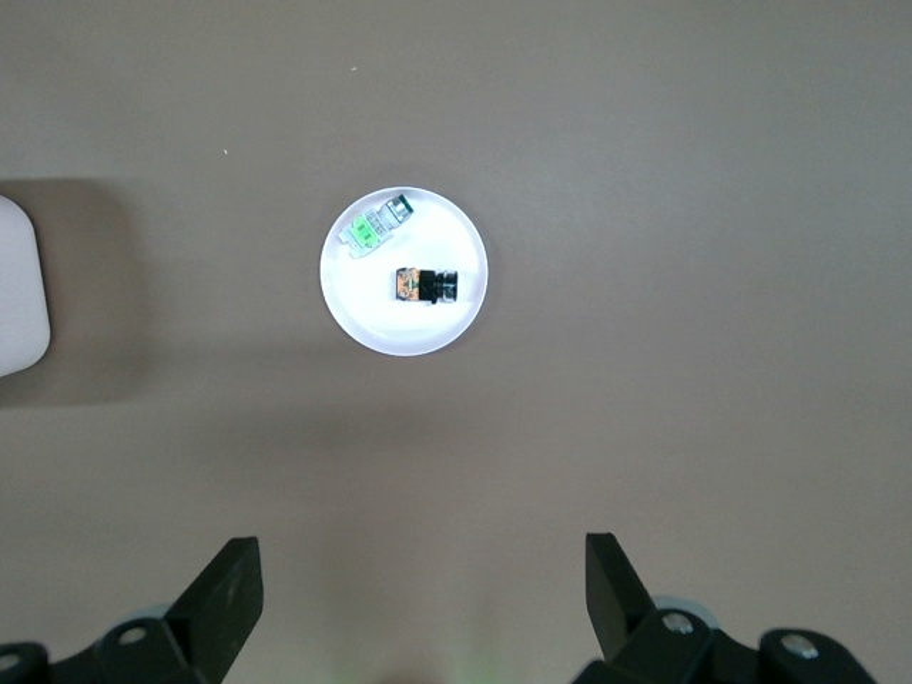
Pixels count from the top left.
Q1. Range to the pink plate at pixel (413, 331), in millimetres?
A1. 629mm

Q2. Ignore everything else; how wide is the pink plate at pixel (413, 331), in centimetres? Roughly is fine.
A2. 19cm

